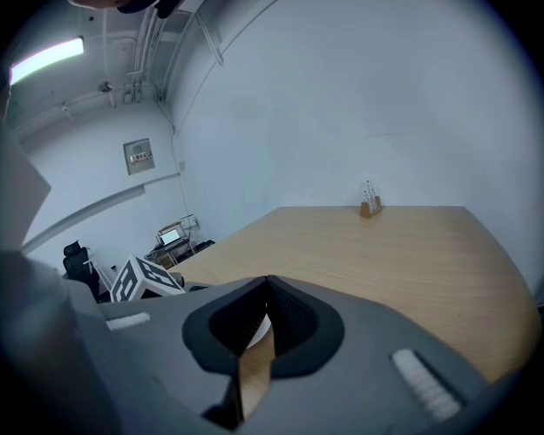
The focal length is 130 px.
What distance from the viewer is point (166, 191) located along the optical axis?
1.704 meters

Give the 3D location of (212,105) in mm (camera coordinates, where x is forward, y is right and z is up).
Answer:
(849, -505, 951)

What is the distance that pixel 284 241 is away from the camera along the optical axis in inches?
17.84

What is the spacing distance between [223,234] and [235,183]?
82.3 centimetres

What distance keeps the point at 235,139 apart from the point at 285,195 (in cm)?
55.1

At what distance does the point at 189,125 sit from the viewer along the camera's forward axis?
3.968 feet

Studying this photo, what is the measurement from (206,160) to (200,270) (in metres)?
1.219

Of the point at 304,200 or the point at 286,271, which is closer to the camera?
the point at 286,271

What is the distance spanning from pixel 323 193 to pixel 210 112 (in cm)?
115.8

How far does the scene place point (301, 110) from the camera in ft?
1.655

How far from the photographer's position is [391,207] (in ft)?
1.390

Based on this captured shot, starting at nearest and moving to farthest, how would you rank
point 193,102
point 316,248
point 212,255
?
1. point 316,248
2. point 212,255
3. point 193,102

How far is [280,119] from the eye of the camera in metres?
0.589

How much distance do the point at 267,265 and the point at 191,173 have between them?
1.844 meters

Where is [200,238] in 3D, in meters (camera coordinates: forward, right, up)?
(2.093, -1.219, -0.365)

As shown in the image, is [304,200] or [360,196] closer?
[360,196]

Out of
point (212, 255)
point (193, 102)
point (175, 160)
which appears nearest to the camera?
point (212, 255)

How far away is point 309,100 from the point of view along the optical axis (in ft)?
1.509

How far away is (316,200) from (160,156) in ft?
7.532

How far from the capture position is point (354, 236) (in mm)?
362

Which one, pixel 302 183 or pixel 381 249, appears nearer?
pixel 381 249

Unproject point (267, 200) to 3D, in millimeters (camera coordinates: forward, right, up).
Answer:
(893, -33, 119)

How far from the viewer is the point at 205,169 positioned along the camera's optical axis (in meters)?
1.310
